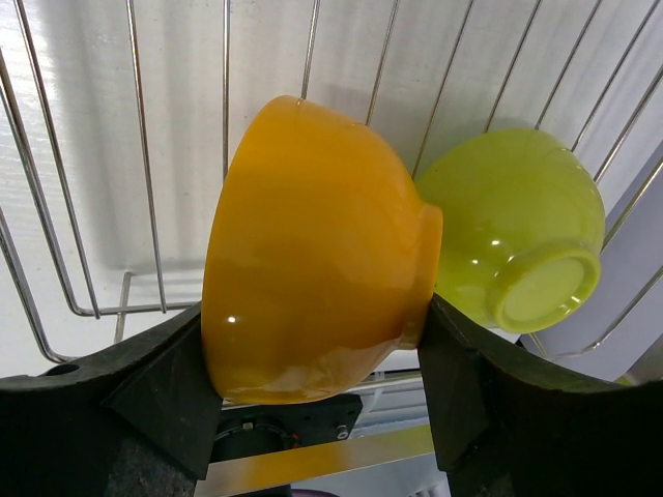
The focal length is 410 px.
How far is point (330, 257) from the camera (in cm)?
10.5
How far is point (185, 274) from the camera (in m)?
0.227
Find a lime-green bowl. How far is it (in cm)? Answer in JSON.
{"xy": [521, 204], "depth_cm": 17.3}
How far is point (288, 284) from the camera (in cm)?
10.3
